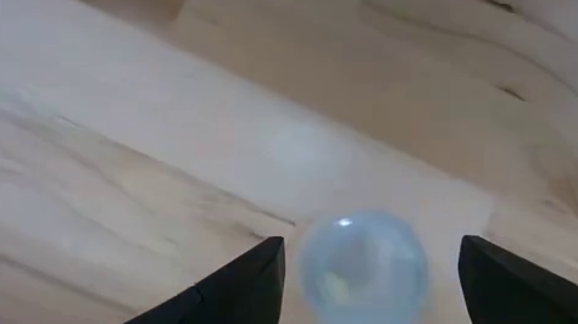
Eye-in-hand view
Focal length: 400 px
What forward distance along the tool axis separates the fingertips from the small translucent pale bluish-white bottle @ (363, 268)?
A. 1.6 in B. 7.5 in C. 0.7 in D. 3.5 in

A

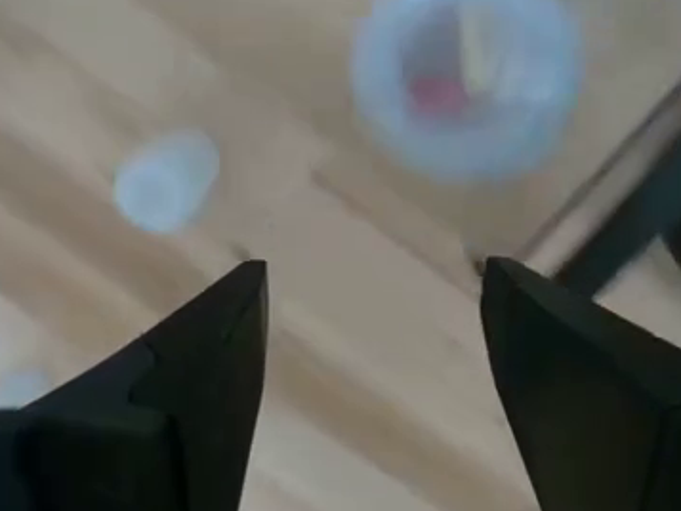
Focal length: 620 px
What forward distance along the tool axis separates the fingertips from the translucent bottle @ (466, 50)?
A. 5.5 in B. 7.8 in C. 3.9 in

B

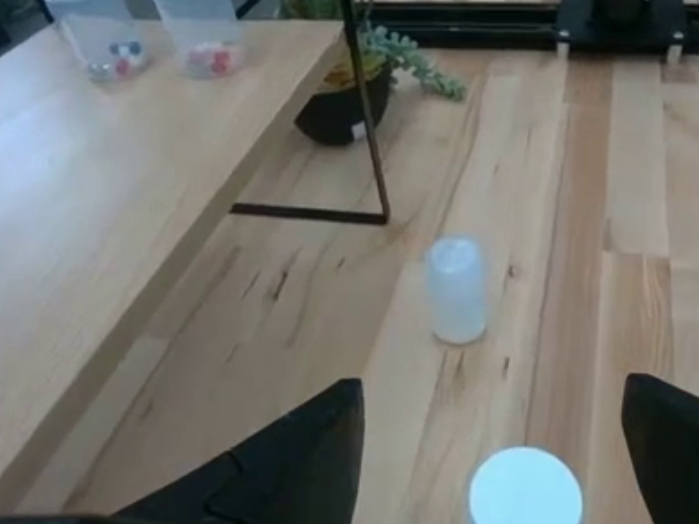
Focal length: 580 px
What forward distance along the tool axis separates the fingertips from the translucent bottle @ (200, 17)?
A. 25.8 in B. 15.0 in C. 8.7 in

C

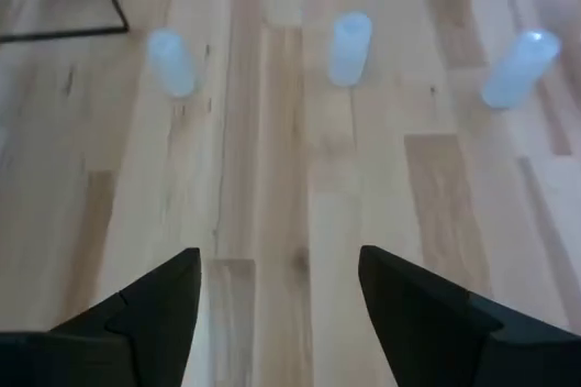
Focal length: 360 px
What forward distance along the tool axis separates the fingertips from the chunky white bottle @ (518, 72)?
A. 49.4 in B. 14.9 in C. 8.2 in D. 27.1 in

C

